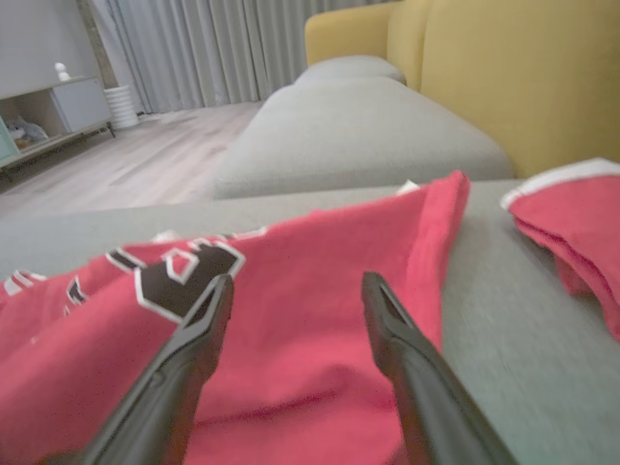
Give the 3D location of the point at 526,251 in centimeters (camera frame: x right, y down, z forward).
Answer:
(16.5, 1.5, 24.9)

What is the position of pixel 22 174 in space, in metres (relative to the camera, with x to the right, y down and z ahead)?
(-1.978, -0.408, 2.076)

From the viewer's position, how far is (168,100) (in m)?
3.56

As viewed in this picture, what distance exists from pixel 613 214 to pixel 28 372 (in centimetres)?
34.0

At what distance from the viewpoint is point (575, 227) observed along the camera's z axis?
0.22m

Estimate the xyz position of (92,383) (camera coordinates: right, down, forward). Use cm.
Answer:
(-9.1, 6.3, 12.2)

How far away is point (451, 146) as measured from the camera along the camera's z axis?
0.59 metres

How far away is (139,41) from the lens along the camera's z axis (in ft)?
10.83

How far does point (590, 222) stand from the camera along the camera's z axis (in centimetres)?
21.7

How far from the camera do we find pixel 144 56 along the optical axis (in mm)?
3365

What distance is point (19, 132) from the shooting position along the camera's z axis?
2034mm

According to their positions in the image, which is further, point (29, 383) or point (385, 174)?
point (385, 174)

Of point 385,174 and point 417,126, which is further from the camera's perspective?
point 417,126

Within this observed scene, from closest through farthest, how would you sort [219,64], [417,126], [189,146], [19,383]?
1. [19,383]
2. [417,126]
3. [189,146]
4. [219,64]

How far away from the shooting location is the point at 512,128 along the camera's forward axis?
620 millimetres

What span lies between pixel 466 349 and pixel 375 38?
2692 mm

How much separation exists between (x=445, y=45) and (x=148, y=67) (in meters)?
3.39

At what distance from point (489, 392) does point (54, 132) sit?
2988mm

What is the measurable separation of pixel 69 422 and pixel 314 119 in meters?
0.76

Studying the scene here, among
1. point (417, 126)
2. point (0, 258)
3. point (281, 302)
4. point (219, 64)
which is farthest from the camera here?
point (219, 64)

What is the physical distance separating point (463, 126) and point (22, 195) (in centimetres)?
218.5

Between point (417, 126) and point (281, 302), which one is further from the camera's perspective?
point (417, 126)

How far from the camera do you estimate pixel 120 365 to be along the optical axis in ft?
0.42
